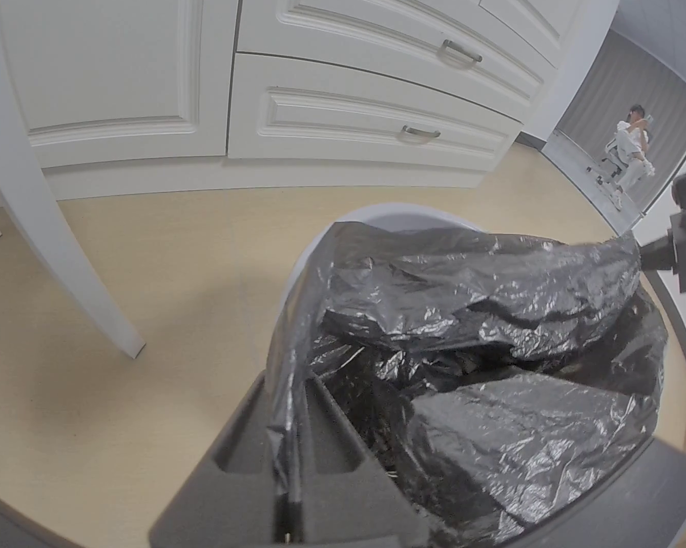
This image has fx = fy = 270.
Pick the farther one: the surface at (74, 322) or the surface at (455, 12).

The surface at (455, 12).

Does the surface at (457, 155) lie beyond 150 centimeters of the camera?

No.

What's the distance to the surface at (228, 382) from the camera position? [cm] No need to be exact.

30 centimeters.

